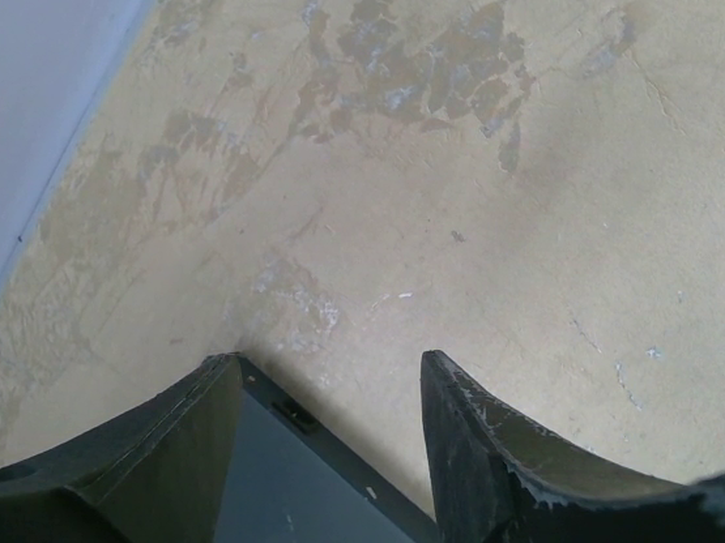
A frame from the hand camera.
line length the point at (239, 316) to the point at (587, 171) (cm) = 26.5
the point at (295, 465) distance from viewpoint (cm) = 35.9
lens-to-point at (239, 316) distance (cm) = 42.9
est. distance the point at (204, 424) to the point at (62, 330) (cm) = 44.7
